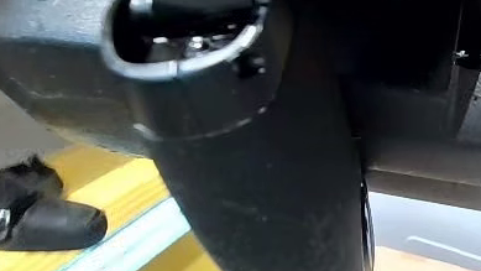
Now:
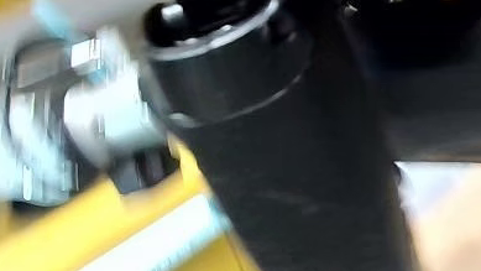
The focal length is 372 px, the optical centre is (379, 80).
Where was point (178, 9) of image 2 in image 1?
on the gripper
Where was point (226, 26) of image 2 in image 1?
moved
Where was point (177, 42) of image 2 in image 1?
on the gripper
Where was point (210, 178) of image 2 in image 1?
on the gripper
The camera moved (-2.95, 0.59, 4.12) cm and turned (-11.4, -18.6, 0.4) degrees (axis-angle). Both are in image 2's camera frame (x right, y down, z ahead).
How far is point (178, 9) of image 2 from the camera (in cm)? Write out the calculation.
Same point in image 1: it moves with the camera, so can't triangulate
Depth by eye ~ 6.6 cm
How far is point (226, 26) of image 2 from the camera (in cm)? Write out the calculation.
Same point in image 1: it moved, so can't triangulate
Depth by eye ~ 6.2 cm
